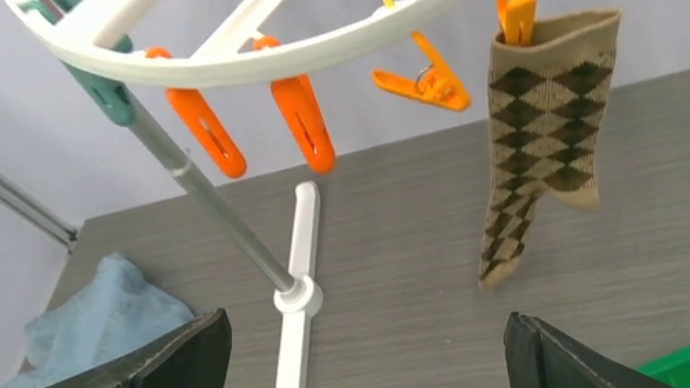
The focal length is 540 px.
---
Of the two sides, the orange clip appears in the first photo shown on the right.
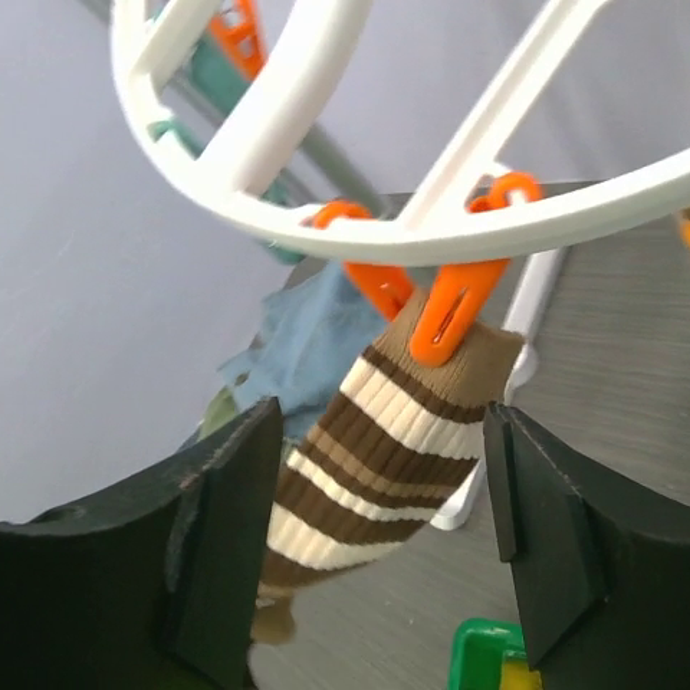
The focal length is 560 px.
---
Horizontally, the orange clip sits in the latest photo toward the right.
